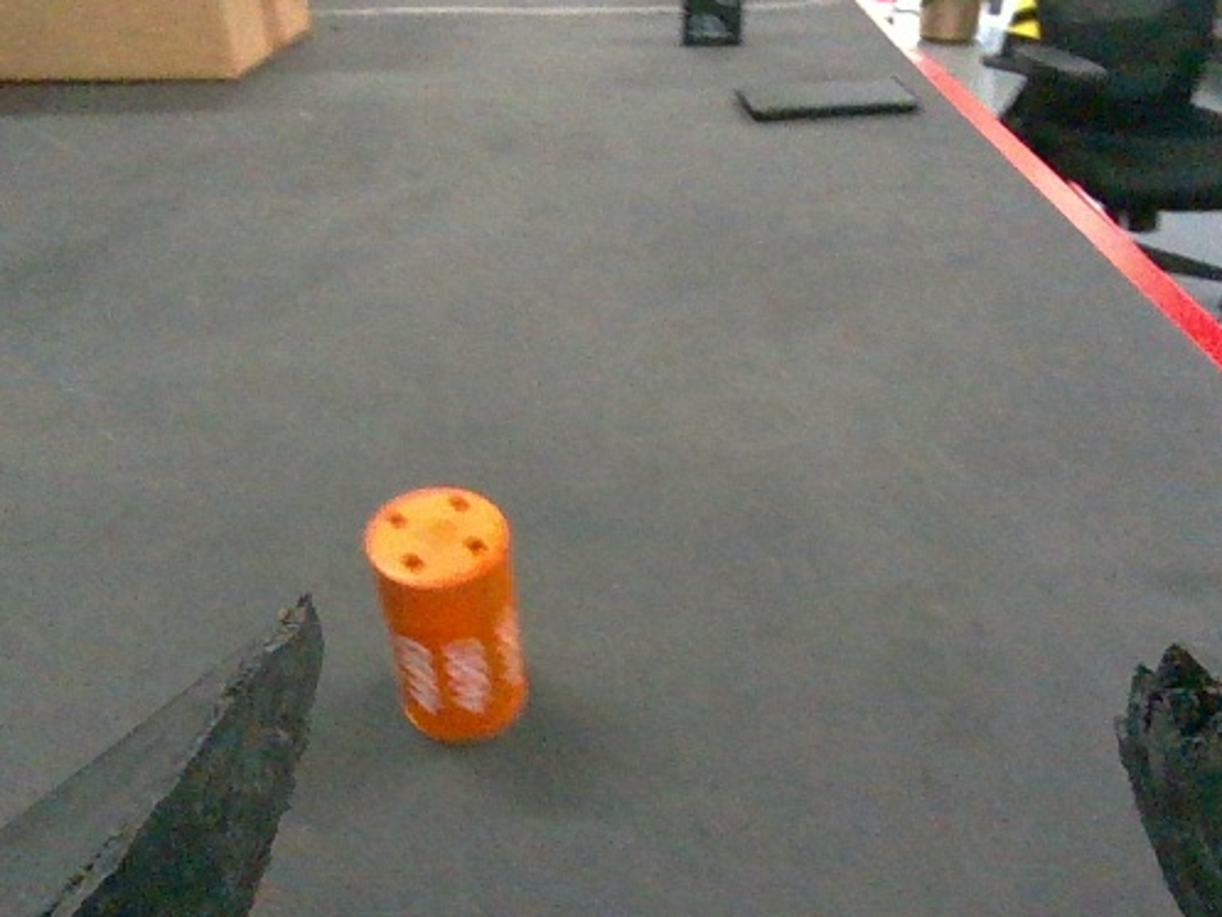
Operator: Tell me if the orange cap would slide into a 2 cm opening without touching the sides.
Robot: nope
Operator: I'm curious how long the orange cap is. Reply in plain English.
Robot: Looks like 9.0 cm.
